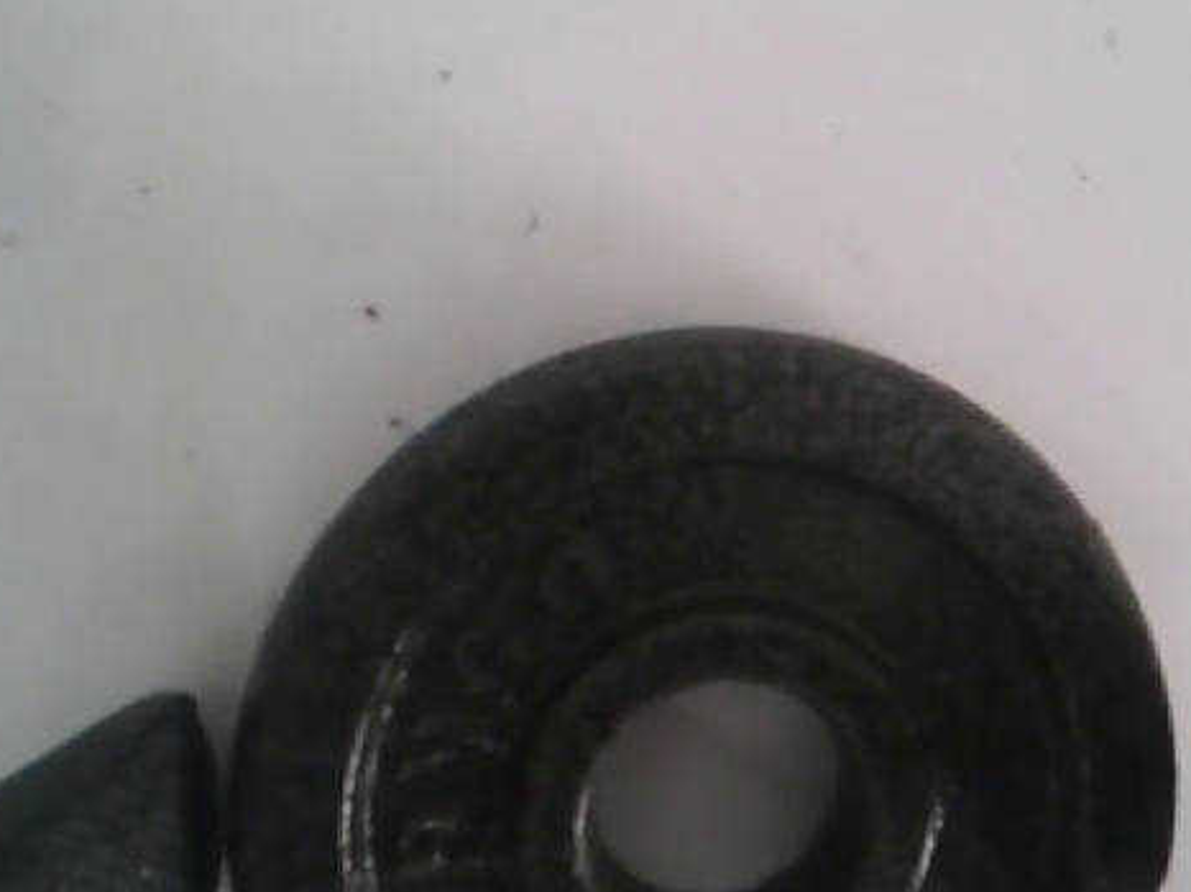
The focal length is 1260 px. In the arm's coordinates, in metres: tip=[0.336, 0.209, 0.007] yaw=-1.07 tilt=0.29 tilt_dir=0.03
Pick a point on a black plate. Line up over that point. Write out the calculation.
Black plate: pixel (716, 737)
Where the gripper would land: (709, 734)
Gap right in the picture ~ 0.001 m
Gap up in the picture ~ 0.000 m
Picture right, in the arm's axes = (cos(yaw), sin(yaw)) = (cos(-1.07), sin(-1.07)) = (0.480, -0.877)
Picture up, in the arm's axes = (-sin(yaw), cos(yaw)) = (0.877, 0.480)
Move = gap right * picture right + gap up * picture up = 0.001 * (0.480, -0.877) + 0.000 * (0.877, 0.480) = (0.000, -0.001) m
New position = tip + move = (0.336, 0.209) + (0.000, -0.001) = (0.336, 0.208) m
Distance to move = sqrt(0.000**2 + (-0.001)**2) = 0.001 m
Lined up before the move (within 0.02 m)? 0.001 < 0.02, so yes
